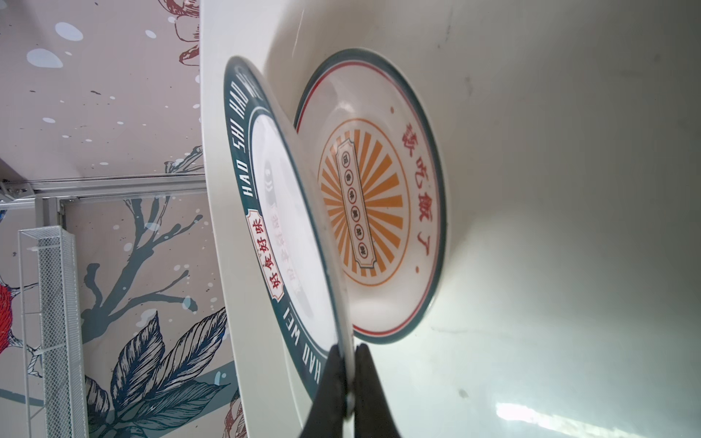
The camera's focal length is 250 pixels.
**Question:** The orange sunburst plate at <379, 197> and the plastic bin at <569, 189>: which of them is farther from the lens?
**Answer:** the orange sunburst plate

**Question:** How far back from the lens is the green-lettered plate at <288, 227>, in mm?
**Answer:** 150 mm

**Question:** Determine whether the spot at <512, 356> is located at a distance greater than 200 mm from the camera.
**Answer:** no

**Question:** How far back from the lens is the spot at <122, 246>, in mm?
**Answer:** 589 mm

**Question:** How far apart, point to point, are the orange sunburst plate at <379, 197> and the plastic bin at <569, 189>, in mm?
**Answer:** 92 mm

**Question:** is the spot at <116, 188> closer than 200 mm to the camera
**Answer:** no

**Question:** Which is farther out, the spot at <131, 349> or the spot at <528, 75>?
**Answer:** the spot at <131, 349>

